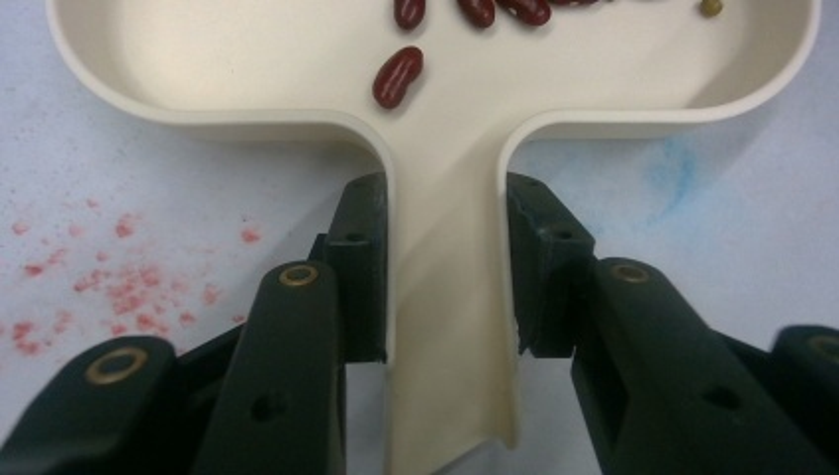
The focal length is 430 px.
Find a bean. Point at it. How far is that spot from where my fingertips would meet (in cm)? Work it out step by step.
Where the fingertips would meet: at (438, 219), depth ≈ 10.8 cm
Bean: at (400, 70), depth ≈ 9.9 cm
Ahead = object depth − fingertip depth = 9.9 − 10.8 = -0.9 cm
Right of the fingertips ≈ -0.9 cm
Down from the fingertips ≈ -3.4 cm
Distance = √(ahead² + right² + down²) = √((-0.9)² + (-0.9)² + (-3.4)²) = 3.6 cm
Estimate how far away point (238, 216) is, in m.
0.11
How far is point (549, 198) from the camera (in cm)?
8.1
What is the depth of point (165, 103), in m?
0.10
